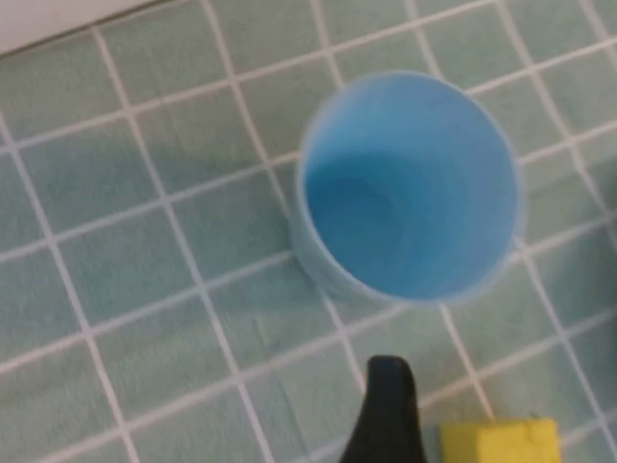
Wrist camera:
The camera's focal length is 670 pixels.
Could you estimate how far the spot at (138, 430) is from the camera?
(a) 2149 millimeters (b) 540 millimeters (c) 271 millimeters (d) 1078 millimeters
(c)
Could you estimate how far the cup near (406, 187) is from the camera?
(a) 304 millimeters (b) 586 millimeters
(a)
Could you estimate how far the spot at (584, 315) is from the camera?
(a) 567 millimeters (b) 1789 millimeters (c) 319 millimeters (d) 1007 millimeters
(c)
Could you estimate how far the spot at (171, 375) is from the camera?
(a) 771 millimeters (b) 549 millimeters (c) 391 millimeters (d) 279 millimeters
(d)
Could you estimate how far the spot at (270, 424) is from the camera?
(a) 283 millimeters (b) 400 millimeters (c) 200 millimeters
(a)
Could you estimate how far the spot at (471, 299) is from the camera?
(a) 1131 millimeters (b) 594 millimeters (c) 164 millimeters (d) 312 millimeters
(d)
